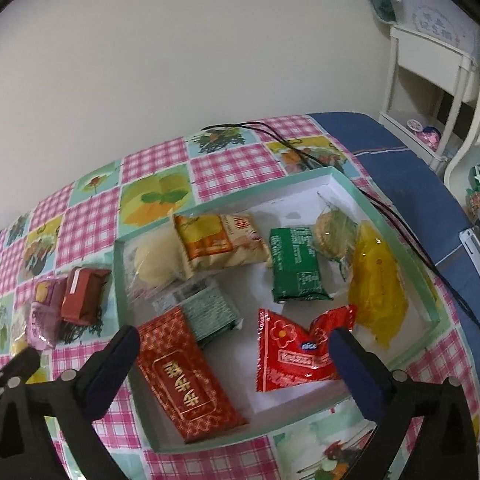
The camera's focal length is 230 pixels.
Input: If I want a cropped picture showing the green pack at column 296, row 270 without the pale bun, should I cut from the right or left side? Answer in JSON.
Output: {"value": "left"}
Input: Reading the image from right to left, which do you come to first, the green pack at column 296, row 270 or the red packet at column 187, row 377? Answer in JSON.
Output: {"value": "the green pack"}
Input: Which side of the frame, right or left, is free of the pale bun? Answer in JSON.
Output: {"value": "right"}
